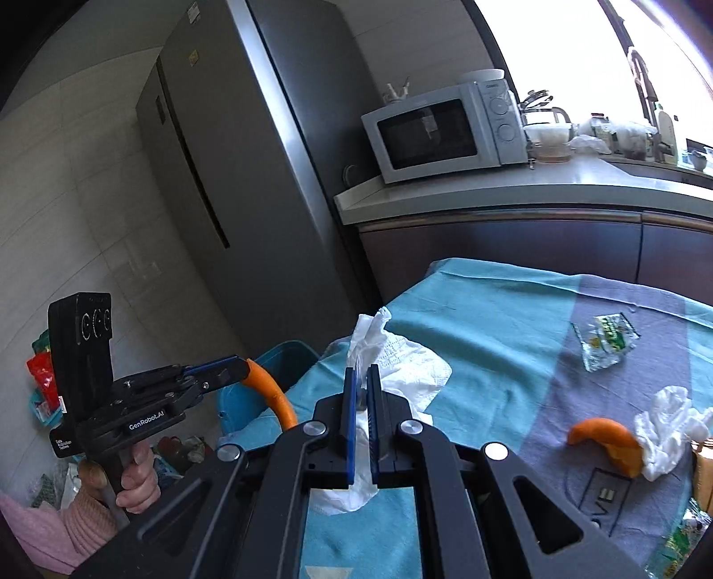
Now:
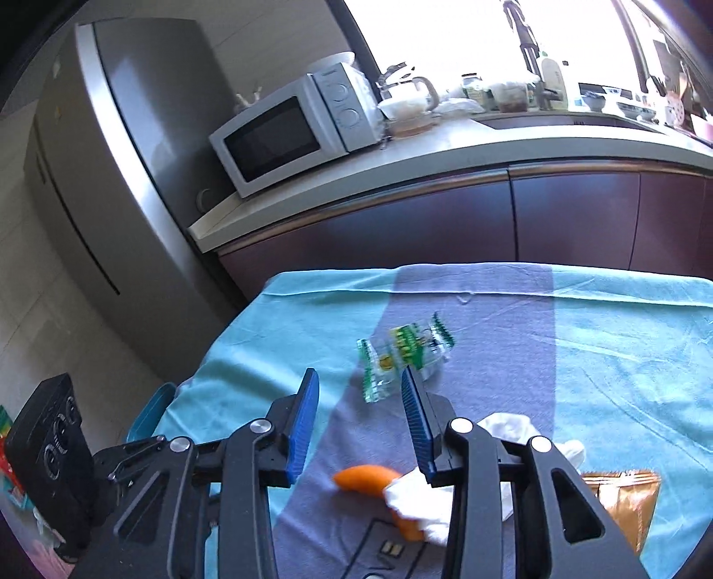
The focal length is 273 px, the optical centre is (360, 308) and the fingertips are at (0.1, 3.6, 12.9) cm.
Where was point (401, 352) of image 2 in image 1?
[606, 335]
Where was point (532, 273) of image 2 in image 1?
[673, 299]
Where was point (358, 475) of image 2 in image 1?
[595, 424]
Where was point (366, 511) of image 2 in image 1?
[589, 462]
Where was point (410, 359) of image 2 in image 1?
[613, 342]
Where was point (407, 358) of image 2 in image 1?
[611, 341]
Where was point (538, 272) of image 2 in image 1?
[677, 300]
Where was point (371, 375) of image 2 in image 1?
[585, 350]
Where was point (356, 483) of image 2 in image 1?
[593, 432]
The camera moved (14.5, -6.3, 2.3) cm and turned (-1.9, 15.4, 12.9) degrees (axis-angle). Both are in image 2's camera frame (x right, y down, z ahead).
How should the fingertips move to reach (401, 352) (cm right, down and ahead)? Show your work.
Match in image 1: (606, 335)
Lens distortion: too large to triangulate
Estimated depth ≈ 21.1 cm
Right of the camera = (x - centre x) * depth / focal length = (401 - 360) * 21.1 / 273 = 3.2 cm
Down from the camera = (y - centre y) * depth / focal length = (352 - 308) * 21.1 / 273 = 3.4 cm
From the fingertips = (right, down, depth) - fingertips = (3.2, 3.4, 21.1) - (0.1, 3.6, 12.9) = (3.1, -0.2, 8.2) cm
If I closed now, would that point be between the fingertips? no
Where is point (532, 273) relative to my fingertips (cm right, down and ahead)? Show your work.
Match in image 1: (673, 299)
Lens distortion: too large to triangulate
Estimated depth ≈ 23.0 cm
Right of the camera ≈ 17.1 cm
Down from the camera ≈ -3.5 cm
From the fingertips = (right, down, depth) - fingertips = (17.1, -3.5, 23.0) - (0.1, 3.6, 12.9) = (17.0, -7.1, 10.1) cm
If I closed now, would that point be between the fingertips? no
